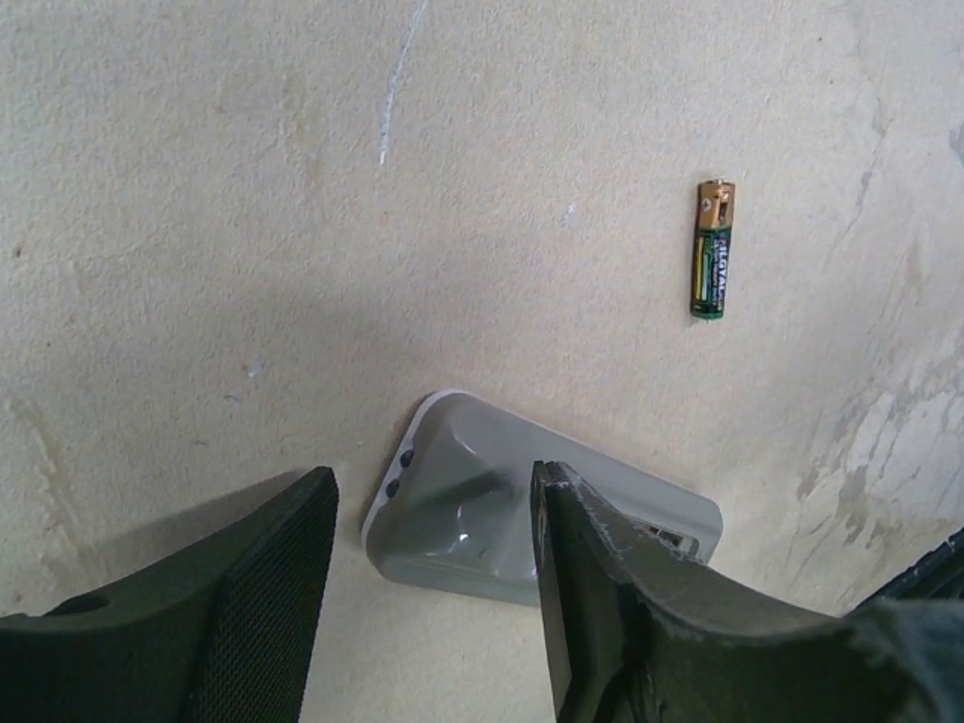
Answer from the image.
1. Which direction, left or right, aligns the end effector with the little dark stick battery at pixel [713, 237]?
Right.
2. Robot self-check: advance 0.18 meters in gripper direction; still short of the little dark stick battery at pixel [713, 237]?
no
